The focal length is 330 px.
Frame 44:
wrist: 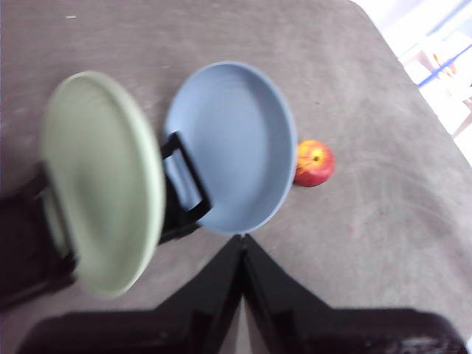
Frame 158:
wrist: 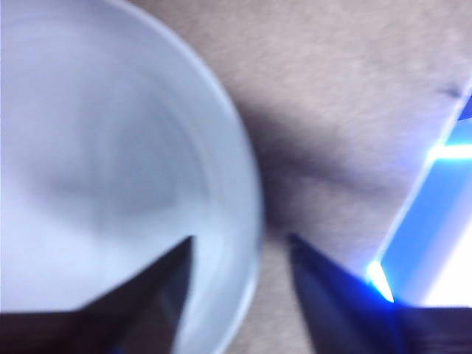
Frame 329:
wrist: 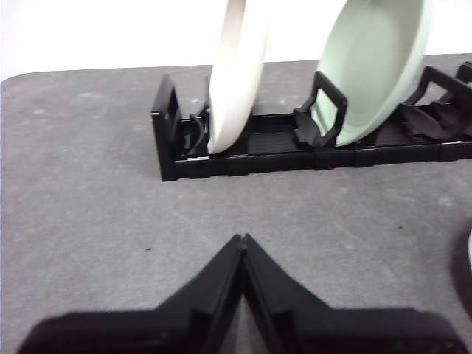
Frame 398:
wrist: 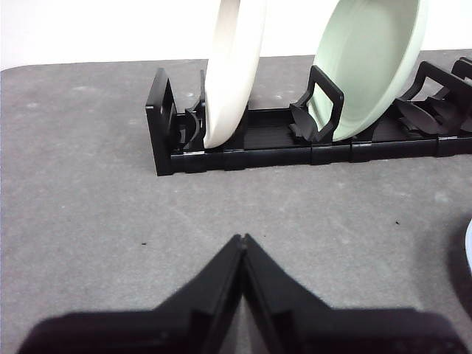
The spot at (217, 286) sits nine centimetres from the camera.
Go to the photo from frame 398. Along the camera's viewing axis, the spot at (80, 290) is twenty-four centimetres out.
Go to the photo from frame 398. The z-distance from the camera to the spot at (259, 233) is twenty-nine centimetres.
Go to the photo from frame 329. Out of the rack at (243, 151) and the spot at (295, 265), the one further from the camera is the rack at (243, 151).
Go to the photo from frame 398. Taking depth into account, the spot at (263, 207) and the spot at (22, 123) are thirty-seven centimetres apart.
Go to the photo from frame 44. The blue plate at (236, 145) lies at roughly forty centimetres from the camera.
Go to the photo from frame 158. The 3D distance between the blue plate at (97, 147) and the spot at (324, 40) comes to twelve centimetres.
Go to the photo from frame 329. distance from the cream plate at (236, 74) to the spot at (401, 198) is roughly twenty centimetres
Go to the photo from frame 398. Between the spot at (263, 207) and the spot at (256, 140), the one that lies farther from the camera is the spot at (256, 140).
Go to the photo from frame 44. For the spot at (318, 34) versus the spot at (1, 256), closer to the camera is the spot at (1, 256).
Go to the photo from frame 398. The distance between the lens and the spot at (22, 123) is forty-six centimetres.
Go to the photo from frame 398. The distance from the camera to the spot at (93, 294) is twenty-four centimetres.
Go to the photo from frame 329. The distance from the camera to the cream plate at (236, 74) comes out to twenty-eight centimetres.
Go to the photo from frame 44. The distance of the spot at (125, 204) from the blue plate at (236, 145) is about sixteen centimetres.
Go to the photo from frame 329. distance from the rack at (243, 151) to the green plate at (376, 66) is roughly seventeen centimetres
